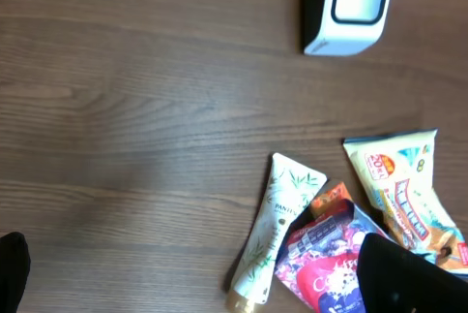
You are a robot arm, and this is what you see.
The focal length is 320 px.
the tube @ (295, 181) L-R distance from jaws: 141 mm to the right
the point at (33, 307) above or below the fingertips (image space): below
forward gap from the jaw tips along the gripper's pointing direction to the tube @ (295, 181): 276 mm
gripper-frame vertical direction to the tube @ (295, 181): down
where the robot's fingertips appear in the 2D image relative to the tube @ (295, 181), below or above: below
